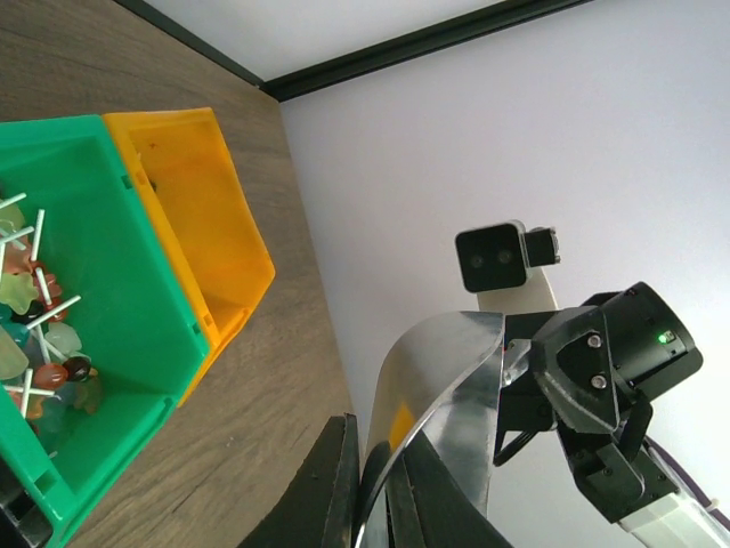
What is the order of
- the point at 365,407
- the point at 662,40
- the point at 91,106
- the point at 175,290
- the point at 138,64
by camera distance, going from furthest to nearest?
the point at 365,407
the point at 662,40
the point at 138,64
the point at 91,106
the point at 175,290

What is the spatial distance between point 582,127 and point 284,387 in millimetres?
563

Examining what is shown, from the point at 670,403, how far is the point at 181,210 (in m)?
0.732

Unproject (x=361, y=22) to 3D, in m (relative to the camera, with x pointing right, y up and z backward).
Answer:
(-0.012, 0.346, -0.600)

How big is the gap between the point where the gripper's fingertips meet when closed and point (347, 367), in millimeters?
703

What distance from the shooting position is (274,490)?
452 mm

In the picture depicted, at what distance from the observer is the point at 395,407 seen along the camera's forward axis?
0.091 metres

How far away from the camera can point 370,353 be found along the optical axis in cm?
77.4

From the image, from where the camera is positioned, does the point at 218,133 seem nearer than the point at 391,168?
Yes

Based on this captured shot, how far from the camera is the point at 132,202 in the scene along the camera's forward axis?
234 mm

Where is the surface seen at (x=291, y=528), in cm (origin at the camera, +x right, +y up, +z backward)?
(-0.9, -3.0, -5.3)

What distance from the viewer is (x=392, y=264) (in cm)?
74.7

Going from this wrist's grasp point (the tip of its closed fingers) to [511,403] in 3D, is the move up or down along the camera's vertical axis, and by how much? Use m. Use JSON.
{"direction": "down", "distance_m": 0.038}

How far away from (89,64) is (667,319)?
42.6 centimetres

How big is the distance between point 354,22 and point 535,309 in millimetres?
502

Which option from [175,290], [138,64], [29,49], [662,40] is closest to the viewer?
[175,290]

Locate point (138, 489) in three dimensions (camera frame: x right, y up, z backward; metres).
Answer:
(-0.152, -0.139, -0.292)

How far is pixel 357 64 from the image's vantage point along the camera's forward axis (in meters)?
0.701

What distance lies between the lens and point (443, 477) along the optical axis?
64 mm

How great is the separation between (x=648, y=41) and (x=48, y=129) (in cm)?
74.2

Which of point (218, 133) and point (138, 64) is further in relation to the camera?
point (138, 64)

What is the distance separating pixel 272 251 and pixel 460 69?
1.346ft

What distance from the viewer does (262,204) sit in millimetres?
566

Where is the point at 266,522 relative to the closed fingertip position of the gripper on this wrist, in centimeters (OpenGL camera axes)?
(-1.3, 0.4, 4.0)

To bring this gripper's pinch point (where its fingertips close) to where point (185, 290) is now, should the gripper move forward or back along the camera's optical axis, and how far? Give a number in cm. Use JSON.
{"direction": "forward", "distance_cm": 16.3}

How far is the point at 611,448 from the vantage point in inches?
11.69

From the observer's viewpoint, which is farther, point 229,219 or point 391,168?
point 391,168
